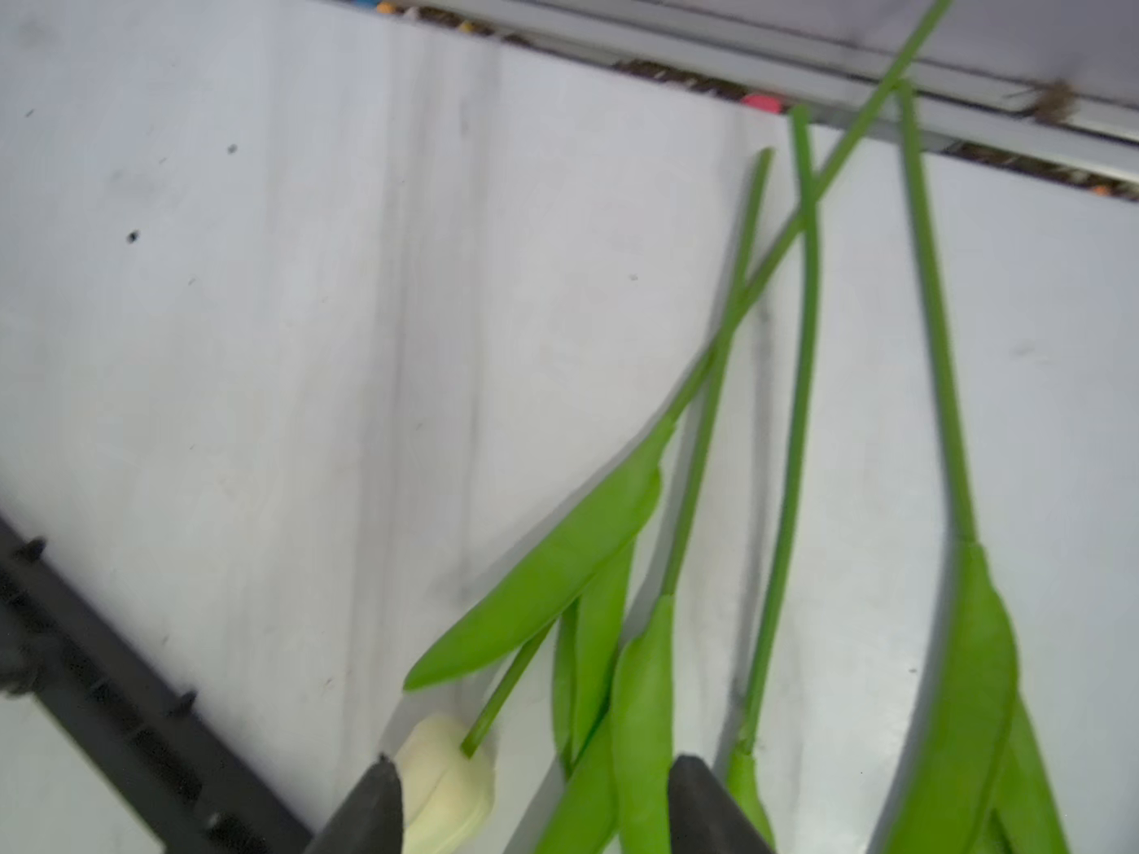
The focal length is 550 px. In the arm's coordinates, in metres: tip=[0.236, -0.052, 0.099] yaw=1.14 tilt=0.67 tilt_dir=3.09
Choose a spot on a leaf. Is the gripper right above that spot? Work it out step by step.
Leaf: at (955, 771)
Going straight down, the gripper lands at: (604, 692)
Error right in the image ≈ 0.093 m
Error up in the image ≈ -0.013 m
Image right, in the arm's axes = (cos(yaw), sin(yaw)) = (cos(1.14), sin(1.14)) = (0.418, 0.909)
Image up, in the arm's axes = (-sin(yaw), cos(yaw)) = (-0.909, 0.418)
Move = error right · image right + error up · image up = 0.093 · (0.418, 0.909) + (-0.013) · (-0.909, 0.418) = (0.051, 0.079) m
Goal = tip + move = (0.236, -0.052) + (0.051, 0.079) = (0.287, 0.027) m
Distance to move = √(0.051² + 0.079²) = 0.094 m
Lined up (within 0.02 m)? 0.094 ≥ 0.02, so no
